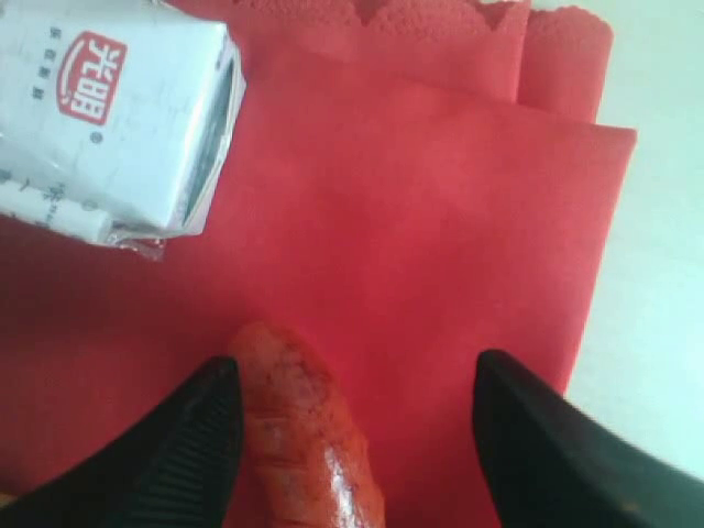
> Give me the depth of the point at (296, 221). Tell me briefly.
Close to 5.8 inches.
> Estimate depth: the point at (583, 251). Tell me briefly.
Somewhere near 5.5 inches.
> Estimate depth: the point at (129, 224). Tell me briefly.
About 4.2 inches.
> Give me the depth of the point at (458, 218). Tell me briefly.
About 5.6 inches.
> Estimate the real-world distance between the point at (583, 251) and the point at (296, 221). Tell me briefly.
3.0 inches or so.
